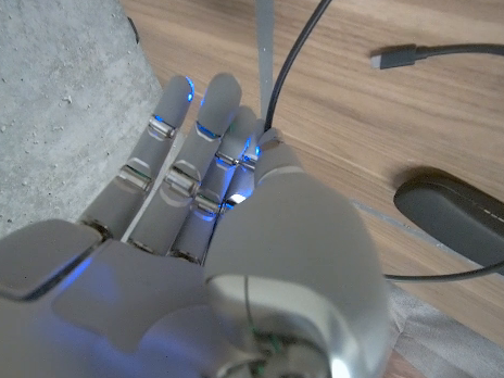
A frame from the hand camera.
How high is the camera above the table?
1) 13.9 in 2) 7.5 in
2)

